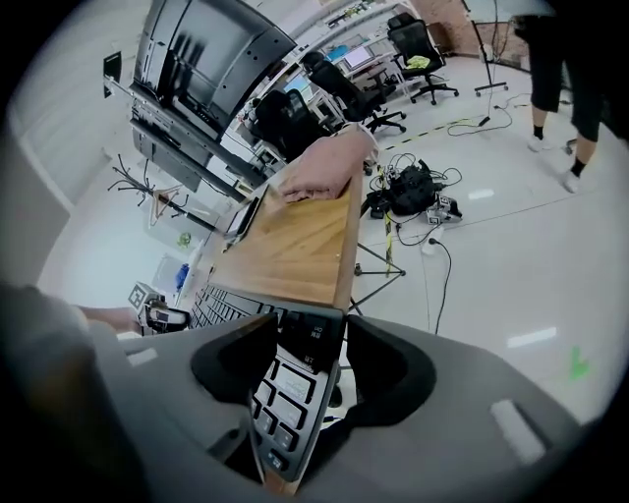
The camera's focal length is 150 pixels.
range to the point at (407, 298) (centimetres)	67.5
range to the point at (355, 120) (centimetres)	123.4
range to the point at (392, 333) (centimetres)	6.2
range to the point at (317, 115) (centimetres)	141.1
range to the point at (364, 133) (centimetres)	20.4
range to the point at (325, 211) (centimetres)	17.1
